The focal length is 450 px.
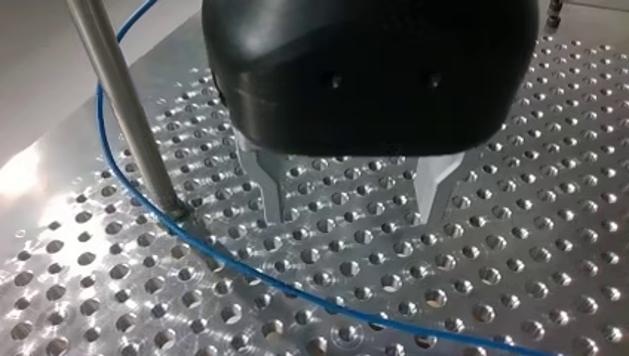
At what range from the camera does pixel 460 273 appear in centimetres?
20.7

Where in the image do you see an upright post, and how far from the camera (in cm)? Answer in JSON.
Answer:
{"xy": [126, 111], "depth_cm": 18.7}

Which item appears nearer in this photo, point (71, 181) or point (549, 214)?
point (549, 214)

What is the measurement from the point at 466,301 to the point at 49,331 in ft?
0.592

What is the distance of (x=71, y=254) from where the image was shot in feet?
0.727

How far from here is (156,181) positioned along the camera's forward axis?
0.216m

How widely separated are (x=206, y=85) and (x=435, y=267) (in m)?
0.203

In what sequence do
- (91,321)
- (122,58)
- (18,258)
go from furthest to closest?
(18,258)
(91,321)
(122,58)

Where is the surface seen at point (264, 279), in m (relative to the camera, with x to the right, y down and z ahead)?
(-0.025, 0.039, 0.202)

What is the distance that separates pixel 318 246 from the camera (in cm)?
21.9

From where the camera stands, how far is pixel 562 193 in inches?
9.37

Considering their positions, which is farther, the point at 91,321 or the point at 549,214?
the point at 549,214

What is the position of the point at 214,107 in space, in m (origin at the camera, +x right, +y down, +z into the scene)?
(-0.070, -0.056, 0.299)

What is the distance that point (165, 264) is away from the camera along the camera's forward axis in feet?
0.708

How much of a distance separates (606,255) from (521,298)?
5.1 cm

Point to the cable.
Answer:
[223, 258]

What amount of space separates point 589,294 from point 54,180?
0.280 metres

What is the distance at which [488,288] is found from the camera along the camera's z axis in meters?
0.201

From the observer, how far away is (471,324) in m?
0.190
